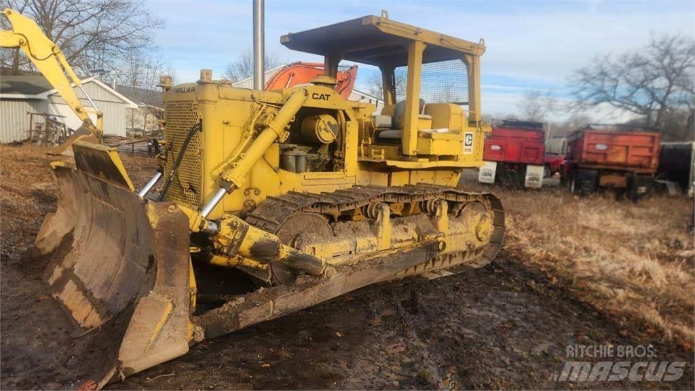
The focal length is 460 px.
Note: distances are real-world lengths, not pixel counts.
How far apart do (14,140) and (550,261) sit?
2526 cm

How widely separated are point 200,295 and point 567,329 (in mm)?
3788

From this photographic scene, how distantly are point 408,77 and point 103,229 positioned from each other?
3600mm

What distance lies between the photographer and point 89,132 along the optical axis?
538cm

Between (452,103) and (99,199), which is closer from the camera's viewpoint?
(99,199)

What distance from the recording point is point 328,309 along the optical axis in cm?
479

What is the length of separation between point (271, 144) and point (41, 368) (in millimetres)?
2433

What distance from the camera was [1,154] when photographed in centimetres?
1504

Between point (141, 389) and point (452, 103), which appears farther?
point (452, 103)

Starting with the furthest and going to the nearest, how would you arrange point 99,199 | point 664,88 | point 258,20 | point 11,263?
point 664,88, point 258,20, point 11,263, point 99,199

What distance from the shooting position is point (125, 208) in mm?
3854

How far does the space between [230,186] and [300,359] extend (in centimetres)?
153

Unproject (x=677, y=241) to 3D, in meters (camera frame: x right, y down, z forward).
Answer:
(6.11, 0.85, 8.55)

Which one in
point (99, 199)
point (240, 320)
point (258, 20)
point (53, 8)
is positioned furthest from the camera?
point (53, 8)

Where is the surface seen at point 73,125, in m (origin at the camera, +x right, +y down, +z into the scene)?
(-14.98, -3.84, 25.20)

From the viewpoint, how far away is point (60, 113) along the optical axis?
971 inches

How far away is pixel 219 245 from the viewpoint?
3.59 m

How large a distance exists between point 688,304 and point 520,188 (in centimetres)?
1060

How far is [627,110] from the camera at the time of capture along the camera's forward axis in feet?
109

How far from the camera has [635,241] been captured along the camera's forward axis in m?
8.76

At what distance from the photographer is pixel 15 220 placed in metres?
6.95

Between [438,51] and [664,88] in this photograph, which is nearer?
[438,51]

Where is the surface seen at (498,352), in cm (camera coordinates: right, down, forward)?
(137, 143, 419)
